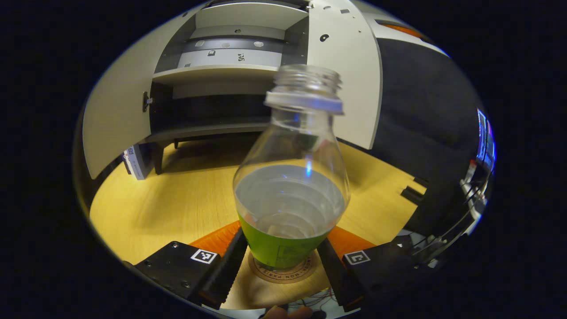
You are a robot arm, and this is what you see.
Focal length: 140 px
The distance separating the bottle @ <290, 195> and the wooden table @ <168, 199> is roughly 29.5 centimetres.
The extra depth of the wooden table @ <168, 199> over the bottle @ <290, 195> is 15.2 centimetres.
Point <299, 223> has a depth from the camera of 6.2 centimetres.
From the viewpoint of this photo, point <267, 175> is 6.7 centimetres away.
